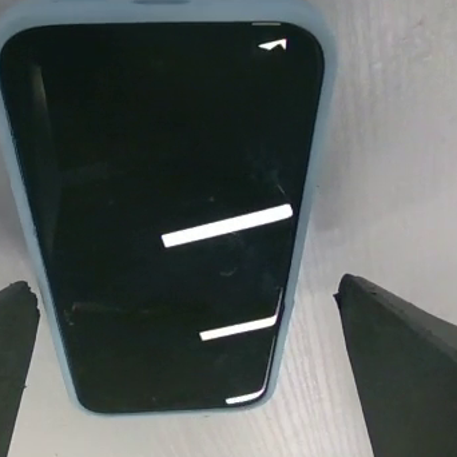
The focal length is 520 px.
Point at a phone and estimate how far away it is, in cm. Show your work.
Location: (165, 198)
Opposite edges: (18, 208), (310, 196)
Apparent size = sqrt((310 - 18)^2 + (208 - 196)^2) = 292 px
Physical size: about 7.4 cm
Depth = focal length * physical size / apparent size = 520 * 7.4 / 292 = 13.2 cm
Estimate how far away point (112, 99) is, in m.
0.113
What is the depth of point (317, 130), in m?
0.120
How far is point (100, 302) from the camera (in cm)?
15.5
